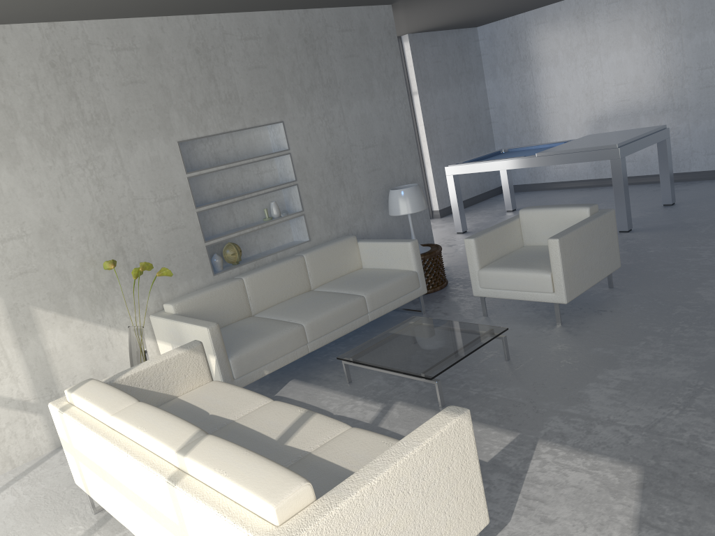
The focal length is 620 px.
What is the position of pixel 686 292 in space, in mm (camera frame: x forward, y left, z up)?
(4184, -2225, -168)

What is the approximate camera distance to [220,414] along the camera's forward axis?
2905 mm

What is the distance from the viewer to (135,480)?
7.30ft

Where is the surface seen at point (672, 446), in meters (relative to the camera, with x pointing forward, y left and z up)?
(2.59, -1.32, -0.75)

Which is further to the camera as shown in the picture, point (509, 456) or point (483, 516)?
point (509, 456)

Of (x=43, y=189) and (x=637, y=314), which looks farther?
(x=637, y=314)

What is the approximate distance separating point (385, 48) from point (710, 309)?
346 centimetres

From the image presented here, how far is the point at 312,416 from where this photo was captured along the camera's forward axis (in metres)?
2.70

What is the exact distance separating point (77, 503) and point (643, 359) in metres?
3.07

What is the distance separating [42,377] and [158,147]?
165 centimetres

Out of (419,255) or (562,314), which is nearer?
(562,314)

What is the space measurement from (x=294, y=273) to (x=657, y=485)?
297cm

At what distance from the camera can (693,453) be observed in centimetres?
251

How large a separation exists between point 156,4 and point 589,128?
249 inches

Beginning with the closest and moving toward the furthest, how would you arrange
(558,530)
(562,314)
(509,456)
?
(558,530)
(509,456)
(562,314)

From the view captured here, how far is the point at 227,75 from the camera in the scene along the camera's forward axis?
4.55 metres

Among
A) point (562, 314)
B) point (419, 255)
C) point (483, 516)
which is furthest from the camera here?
point (419, 255)

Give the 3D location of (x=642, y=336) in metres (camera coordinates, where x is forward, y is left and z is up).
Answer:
(3.66, -1.69, -0.41)

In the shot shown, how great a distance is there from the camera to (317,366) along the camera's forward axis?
4261 mm

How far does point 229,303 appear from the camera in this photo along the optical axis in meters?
4.35

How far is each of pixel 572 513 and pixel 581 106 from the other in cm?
715

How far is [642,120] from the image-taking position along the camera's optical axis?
25.8ft

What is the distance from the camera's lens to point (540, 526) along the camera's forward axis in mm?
2284
